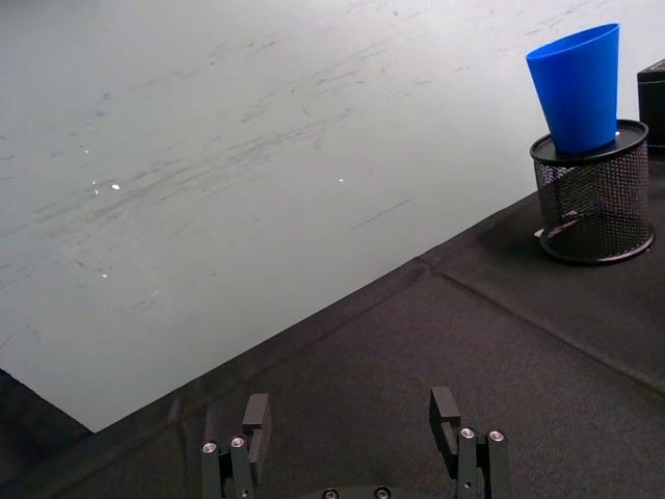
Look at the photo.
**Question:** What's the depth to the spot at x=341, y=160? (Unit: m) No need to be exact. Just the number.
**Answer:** 0.69

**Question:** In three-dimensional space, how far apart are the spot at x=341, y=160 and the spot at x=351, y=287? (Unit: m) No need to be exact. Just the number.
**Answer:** 0.24

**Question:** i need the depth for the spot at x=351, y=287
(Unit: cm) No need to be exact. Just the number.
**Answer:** 77

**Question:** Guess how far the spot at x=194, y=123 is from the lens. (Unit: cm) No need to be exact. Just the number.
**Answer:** 60

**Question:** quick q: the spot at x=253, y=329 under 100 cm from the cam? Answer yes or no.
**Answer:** yes

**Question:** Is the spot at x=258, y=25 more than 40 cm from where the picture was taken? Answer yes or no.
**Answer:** yes

